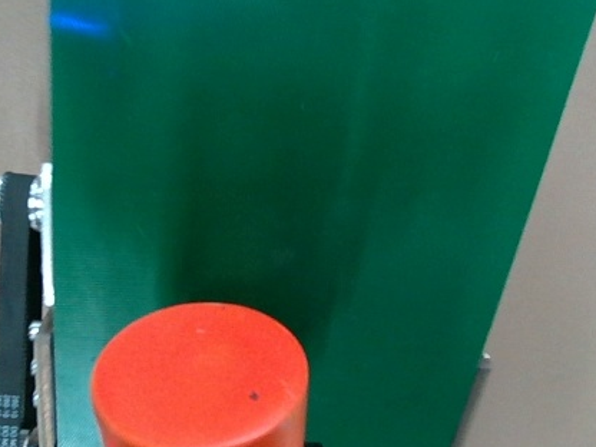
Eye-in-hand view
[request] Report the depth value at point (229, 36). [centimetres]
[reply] roughly 15.3 centimetres
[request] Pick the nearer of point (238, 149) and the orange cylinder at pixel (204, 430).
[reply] the orange cylinder at pixel (204, 430)
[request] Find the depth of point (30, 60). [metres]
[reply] roughly 0.210 metres
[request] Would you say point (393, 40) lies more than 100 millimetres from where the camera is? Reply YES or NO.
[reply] YES
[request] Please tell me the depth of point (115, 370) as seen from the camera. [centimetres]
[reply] roughly 11.4 centimetres
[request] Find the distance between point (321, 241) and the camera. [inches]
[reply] roughly 7.0 inches
